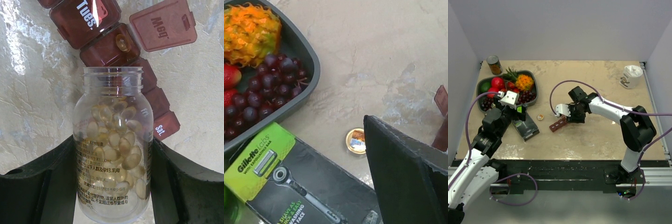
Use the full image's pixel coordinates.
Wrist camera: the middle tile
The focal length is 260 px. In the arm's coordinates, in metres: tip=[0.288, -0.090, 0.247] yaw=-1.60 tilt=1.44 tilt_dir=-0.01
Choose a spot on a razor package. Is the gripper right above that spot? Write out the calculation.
Razor package: at (303, 190)
Where the gripper would land: (314, 189)
Offset right in the picture ≈ -0.013 m
Offset up in the picture ≈ -0.001 m
Picture right, in the arm's axes = (cos(yaw), sin(yaw)) = (cos(-1.60), sin(-1.60)) = (-0.029, -1.000)
Picture up, in the arm's axes = (-sin(yaw), cos(yaw)) = (1.000, -0.029)
Move = offset right · picture right + offset up · picture up = -0.013 · (-0.029, -1.000) + (-0.001) · (1.000, -0.029) = (-0.001, 0.013) m
Goal = tip + move = (0.288, -0.090) + (-0.001, 0.013) = (0.287, -0.077) m
Length of the move = √((-0.001)² + 0.013²) = 0.013 m
Lined up (within 0.02 m)? 0.013 < 0.02, so yes
